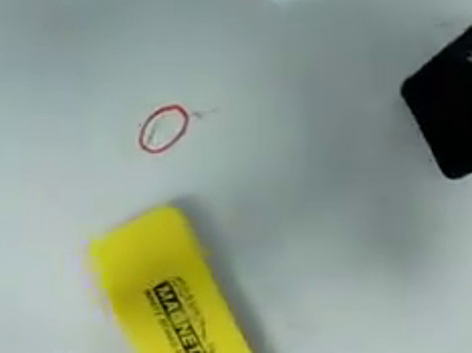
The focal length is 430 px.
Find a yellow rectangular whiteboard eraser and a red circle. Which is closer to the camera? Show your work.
Yellow rectangular whiteboard eraser: at (172, 313), depth ~ 18.8 cm
Red circle: at (172, 107), depth ~ 22.5 cm
Depths: 18.8 < 22.5
Closer: yellow rectangular whiteboard eraser
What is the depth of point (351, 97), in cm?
24.5
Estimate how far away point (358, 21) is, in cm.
25.3
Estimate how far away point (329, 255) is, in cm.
23.1
